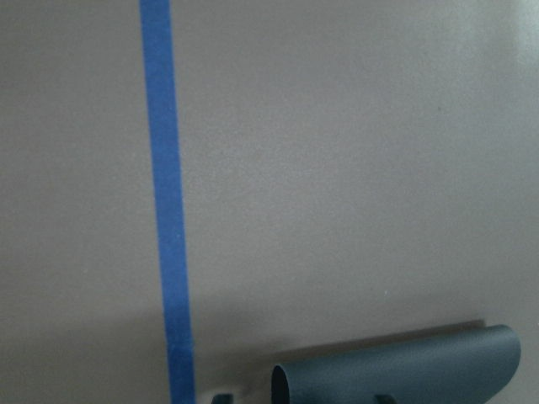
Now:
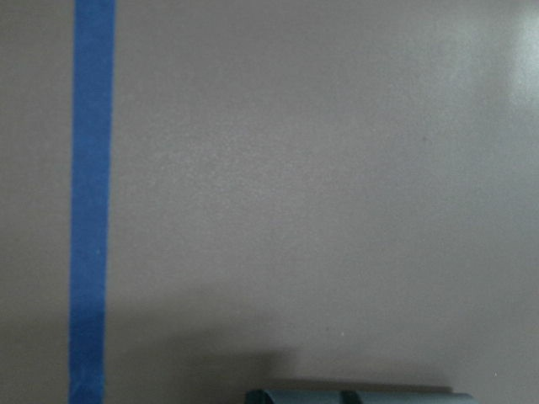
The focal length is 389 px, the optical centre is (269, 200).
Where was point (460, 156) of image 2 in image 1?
[475, 120]
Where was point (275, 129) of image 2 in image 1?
[307, 118]
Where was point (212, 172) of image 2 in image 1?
[259, 161]
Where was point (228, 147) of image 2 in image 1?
[270, 138]
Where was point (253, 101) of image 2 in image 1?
[285, 97]
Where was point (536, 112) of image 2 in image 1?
out of view
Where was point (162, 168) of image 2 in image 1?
[219, 163]
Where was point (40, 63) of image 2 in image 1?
[121, 91]
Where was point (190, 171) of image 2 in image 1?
[242, 162]
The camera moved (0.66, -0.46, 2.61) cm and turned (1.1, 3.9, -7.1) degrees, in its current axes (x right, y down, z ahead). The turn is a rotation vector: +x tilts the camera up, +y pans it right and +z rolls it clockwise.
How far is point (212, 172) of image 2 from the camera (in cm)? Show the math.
Same point in image 1: (259, 161)
Lens distortion: small
Corrected for the turn = (259, 161) rotated by (-1.1, -3.9, 7.1) degrees = (237, 166)
Parallax in x = 237 - 212 = 25 px
Pixels from centre = 237 - 269 = -32 px
Depth = (focal length * move right - pixels from centre * move ahead) / parallax = (389 * 0.66 - (-32) * 2.61) / 25 = (256.74 - (-83.52)) / 25 = 340.26 / 25 = 13.6 cm
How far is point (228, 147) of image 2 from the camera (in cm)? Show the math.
Same point in image 1: (270, 138)
Lens distortion: small
Corrected for the turn = (270, 138) rotated by (-1.1, -3.9, 7.1) degrees = (251, 144)
Parallax in x = 251 - 228 = 23 px
Pixels from centre = 251 - 269 = -18 px
Depth = (focal length * move right - pixels from centre * move ahead) / parallax = (389 * 0.66 - (-18) * 2.61) / 23 = (256.74 - (-46.98)) / 23 = 303.72 / 23 = 13.2 cm
